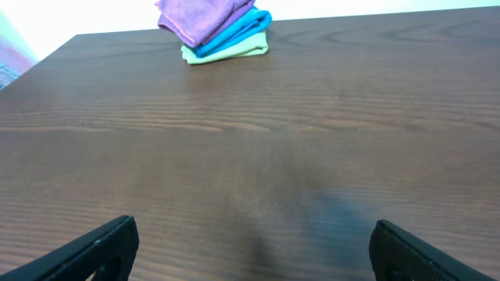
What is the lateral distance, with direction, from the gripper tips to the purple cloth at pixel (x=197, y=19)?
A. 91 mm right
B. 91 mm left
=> B.
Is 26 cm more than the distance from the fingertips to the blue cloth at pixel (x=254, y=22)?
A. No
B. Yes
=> A.
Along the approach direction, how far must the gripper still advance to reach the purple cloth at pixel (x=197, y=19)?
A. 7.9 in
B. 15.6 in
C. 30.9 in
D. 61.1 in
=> B.
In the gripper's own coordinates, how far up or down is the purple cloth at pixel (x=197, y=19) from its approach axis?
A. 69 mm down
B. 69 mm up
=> B.
